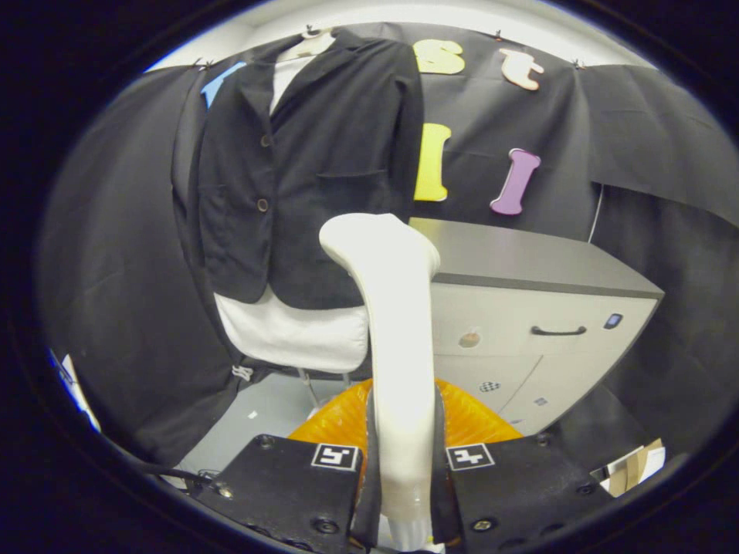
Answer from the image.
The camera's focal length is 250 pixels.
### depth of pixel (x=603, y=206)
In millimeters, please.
579

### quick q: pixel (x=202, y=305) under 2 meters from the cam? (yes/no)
yes

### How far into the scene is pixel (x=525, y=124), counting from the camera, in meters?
0.533

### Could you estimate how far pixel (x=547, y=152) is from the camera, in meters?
0.567

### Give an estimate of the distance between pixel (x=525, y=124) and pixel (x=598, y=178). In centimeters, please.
37.6

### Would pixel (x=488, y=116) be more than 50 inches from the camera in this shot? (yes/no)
no

